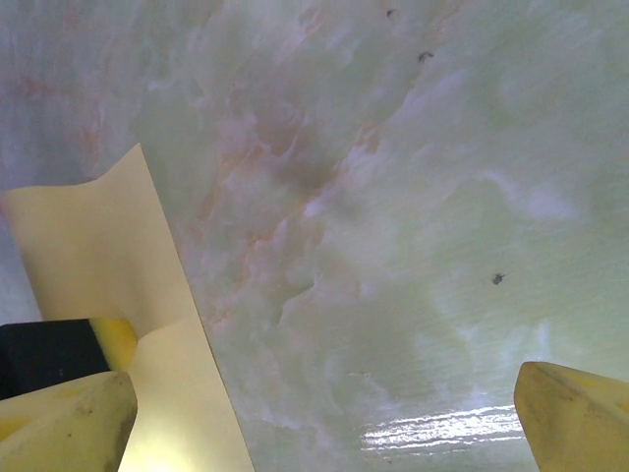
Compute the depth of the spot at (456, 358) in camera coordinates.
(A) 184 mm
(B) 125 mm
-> B
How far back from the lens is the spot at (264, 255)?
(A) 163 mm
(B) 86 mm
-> A
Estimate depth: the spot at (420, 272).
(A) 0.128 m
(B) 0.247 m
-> A
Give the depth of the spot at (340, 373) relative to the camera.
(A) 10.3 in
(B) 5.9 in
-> B
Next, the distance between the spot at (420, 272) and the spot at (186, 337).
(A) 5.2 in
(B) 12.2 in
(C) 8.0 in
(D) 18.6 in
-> A
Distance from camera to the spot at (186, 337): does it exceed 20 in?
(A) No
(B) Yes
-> A
